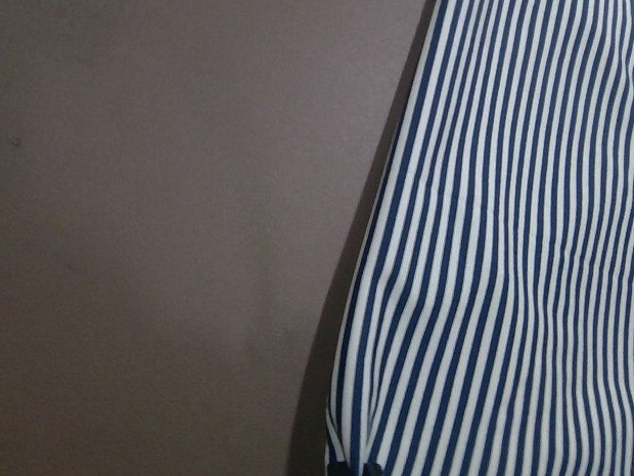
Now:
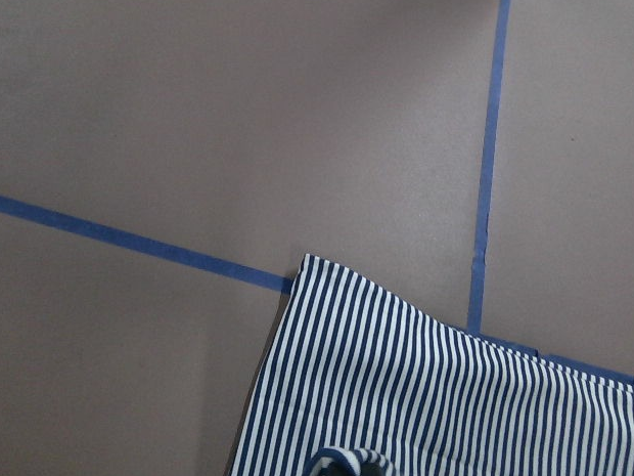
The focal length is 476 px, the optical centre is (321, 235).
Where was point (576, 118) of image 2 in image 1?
out of view
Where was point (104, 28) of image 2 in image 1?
out of view
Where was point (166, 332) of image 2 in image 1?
out of view
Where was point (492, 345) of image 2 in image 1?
out of view
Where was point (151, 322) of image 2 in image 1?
out of view
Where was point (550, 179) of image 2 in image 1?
out of view
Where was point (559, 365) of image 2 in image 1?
out of view
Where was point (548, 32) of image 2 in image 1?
out of view
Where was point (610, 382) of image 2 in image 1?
out of view
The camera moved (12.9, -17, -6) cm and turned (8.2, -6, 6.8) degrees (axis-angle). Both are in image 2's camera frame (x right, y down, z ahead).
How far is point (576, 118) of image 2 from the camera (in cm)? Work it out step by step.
In image 1: out of view, so can't triangulate
Depth ≈ 40.2 cm
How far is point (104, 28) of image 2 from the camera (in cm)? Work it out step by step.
In image 1: out of view, so can't triangulate
Depth ≈ 34.0 cm
